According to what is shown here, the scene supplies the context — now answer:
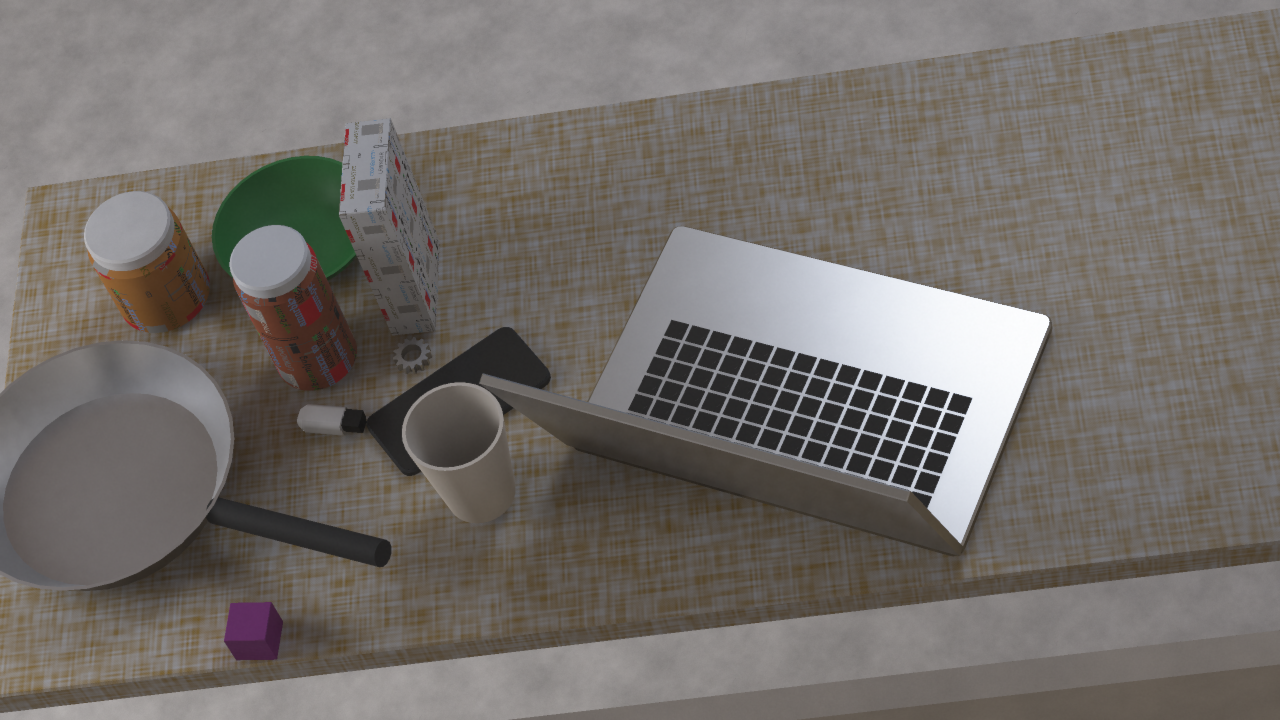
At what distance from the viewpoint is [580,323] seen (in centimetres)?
222.5

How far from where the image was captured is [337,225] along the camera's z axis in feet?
7.623

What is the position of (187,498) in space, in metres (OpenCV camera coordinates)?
(-0.374, 0.115, 2.191)

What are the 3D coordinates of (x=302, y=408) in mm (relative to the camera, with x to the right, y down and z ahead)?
(-281, 40, 2208)

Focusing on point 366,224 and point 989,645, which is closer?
point 366,224

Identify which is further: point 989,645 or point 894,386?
point 989,645

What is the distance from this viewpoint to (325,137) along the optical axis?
333.5cm

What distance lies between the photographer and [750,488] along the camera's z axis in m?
2.044

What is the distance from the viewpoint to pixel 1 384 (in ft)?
10.518

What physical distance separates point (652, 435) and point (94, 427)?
1.864ft

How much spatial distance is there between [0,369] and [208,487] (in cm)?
111.2

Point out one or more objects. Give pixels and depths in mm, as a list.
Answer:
- plug (331, 420): 2193 mm
- gear (408, 348): 2236 mm

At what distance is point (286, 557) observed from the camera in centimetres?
214.7

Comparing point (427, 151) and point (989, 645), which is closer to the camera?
point (427, 151)

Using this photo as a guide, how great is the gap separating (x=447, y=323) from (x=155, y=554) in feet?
1.024

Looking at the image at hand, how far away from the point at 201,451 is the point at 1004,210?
70.1 centimetres

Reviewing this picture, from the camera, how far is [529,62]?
3.345 metres

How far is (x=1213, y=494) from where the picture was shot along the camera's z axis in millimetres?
2034
